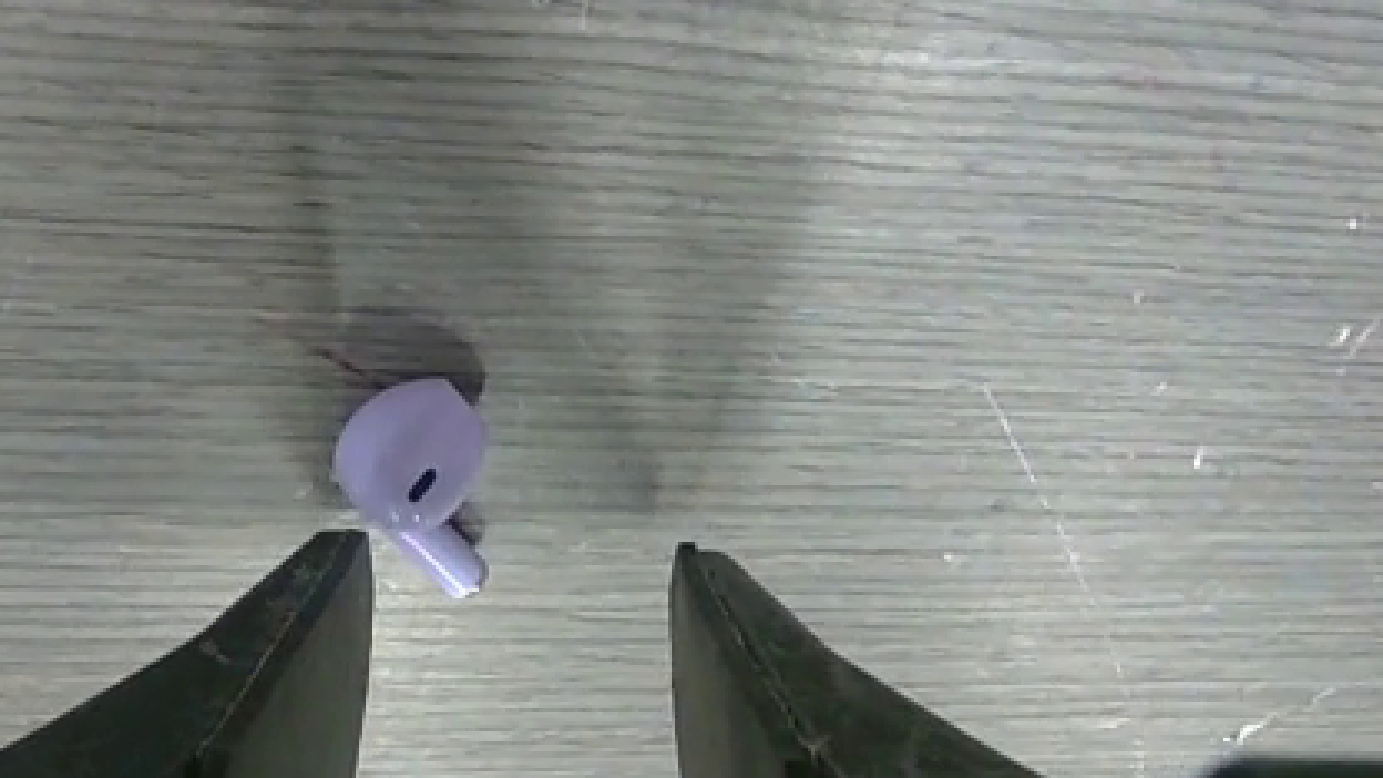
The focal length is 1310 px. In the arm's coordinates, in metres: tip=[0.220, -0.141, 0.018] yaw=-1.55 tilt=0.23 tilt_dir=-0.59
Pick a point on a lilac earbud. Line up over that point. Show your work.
Lilac earbud: pixel (410, 450)
Spot straight below the gripper: (505, 513)
Offset right in the picture ~ -0.011 m
Offset up in the picture ~ 0.016 m
Picture right, in the arm's axes = (cos(yaw), sin(yaw)) = (cos(-1.55), sin(-1.55)) = (0.021, -1.000)
Picture up, in the arm's axes = (-sin(yaw), cos(yaw)) = (1.000, 0.021)
Move = offset right * picture right + offset up * picture up = -0.011 * (0.021, -1.000) + 0.016 * (1.000, 0.021) = (0.016, 0.011) m
New position = tip + move = (0.220, -0.141) + (0.016, 0.011) = (0.236, -0.130) m
Distance to move = sqrt(0.016**2 + 0.011**2) = 0.019 m
Lined up before moving (within 0.02 m)? 0.019 < 0.02, so yes
